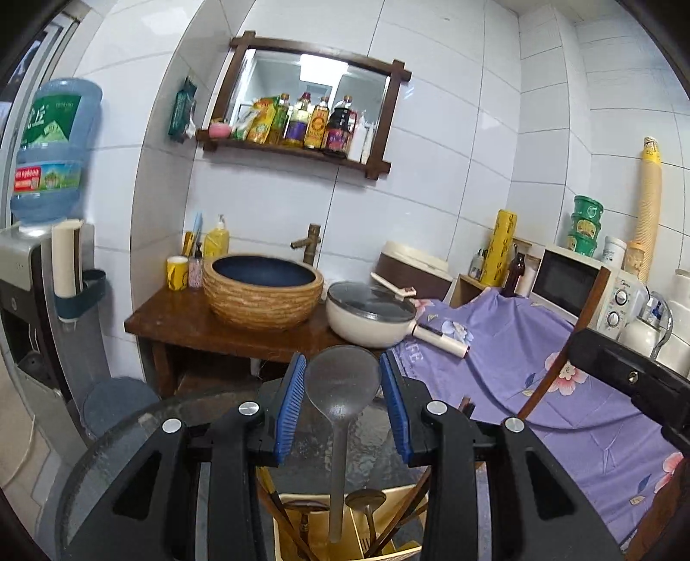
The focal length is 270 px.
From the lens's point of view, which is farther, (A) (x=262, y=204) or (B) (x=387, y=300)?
(A) (x=262, y=204)

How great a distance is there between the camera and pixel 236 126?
30.44 inches

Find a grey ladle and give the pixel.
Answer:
[340,383]

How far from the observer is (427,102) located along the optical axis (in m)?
0.93

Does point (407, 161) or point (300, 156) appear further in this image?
point (407, 161)

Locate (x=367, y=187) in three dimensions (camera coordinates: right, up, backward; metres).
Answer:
(0.096, 0.421, -1.030)

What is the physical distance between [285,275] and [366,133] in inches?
24.59

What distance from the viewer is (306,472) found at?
0.34 metres

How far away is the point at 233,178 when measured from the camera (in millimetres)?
916

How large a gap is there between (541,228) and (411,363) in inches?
34.40

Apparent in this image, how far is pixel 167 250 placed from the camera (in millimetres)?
814

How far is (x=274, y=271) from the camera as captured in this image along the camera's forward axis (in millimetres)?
948

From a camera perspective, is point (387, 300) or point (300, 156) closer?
point (387, 300)

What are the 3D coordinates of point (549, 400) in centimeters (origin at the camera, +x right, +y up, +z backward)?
(60.8, -32.6, -55.6)

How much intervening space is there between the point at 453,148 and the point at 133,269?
1.34 meters

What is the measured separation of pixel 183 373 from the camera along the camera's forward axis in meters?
0.79

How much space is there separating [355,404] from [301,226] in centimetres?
98.6

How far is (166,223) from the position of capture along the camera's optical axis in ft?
2.51
